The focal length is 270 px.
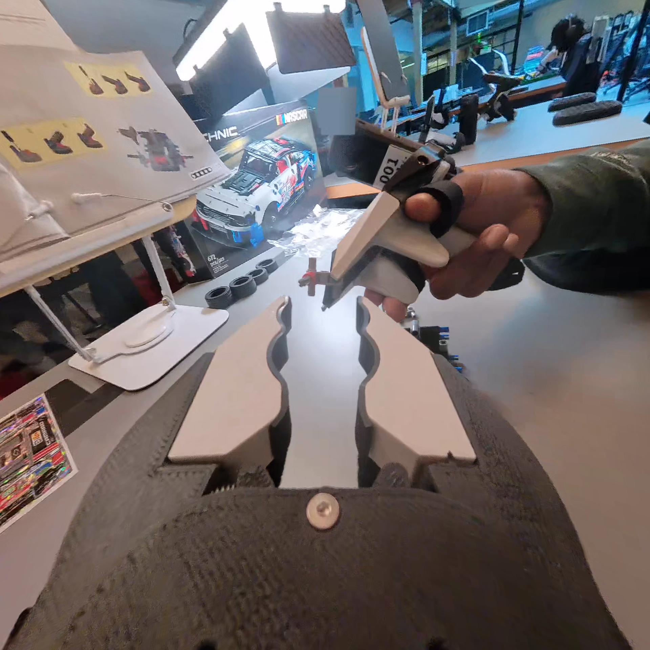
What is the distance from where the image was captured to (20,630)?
0.158m

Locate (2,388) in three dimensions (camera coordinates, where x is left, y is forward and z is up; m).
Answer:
(1.582, 1.337, -0.313)

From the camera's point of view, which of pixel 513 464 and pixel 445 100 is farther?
pixel 445 100

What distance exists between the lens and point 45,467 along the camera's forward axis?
264mm

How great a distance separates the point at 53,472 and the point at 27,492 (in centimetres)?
2.0

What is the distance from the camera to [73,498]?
0.750 feet

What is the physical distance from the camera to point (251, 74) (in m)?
0.413

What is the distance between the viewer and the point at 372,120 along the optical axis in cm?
319.1

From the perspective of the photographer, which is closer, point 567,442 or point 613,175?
point 567,442

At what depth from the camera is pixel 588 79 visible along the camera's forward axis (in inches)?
93.46

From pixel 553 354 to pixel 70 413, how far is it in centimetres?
50.9

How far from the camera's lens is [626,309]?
0.253 metres

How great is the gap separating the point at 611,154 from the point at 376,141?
0.197 metres

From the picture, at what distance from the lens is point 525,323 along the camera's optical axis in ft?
0.882

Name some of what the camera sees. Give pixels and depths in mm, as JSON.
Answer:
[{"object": "grey table", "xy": [527, 404], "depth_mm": 203}, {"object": "instruction pages", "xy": [105, 141], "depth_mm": 339}]

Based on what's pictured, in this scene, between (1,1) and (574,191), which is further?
(1,1)

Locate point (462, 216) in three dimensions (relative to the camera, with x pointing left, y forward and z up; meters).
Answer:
(-0.105, 0.208, 0.083)

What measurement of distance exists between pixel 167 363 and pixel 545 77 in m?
4.120
